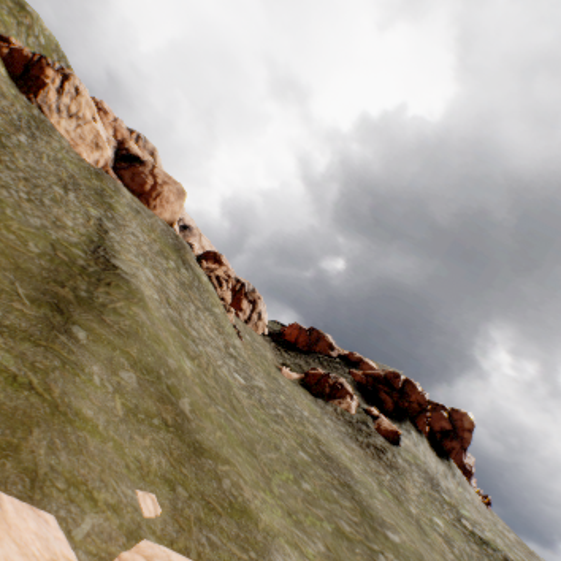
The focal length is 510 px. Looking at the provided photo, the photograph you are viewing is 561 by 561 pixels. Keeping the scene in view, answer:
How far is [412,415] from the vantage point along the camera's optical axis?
6023 cm

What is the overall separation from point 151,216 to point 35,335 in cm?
3713

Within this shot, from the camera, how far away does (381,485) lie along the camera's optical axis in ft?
127

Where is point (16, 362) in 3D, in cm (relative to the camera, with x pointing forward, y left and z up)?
(1587, 846, -268)

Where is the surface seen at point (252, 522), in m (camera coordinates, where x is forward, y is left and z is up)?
(18.38, 1.06, -9.20)

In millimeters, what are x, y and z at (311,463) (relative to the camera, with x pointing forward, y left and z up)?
(31764, -1960, -11931)

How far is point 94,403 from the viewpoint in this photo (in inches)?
684

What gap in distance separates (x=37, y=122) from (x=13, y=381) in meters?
38.8

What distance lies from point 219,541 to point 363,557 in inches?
419

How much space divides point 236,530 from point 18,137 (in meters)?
35.2

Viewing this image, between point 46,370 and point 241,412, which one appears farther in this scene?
point 241,412

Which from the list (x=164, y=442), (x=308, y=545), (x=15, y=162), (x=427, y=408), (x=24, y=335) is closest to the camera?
(x=24, y=335)

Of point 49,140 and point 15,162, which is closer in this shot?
point 15,162

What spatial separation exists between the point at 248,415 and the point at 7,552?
1069 inches

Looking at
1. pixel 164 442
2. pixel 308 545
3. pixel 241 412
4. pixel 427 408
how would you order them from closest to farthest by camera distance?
1. pixel 164 442
2. pixel 308 545
3. pixel 241 412
4. pixel 427 408

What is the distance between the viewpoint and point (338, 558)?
21662mm

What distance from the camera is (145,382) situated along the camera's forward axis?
71.7 feet

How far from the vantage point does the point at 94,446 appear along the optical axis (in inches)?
597

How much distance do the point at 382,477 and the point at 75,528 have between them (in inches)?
1339

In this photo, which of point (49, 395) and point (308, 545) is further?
point (308, 545)

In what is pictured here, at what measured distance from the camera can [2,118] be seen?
40.2m

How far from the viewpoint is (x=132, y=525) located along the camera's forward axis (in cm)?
1357

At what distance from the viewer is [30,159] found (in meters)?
38.0
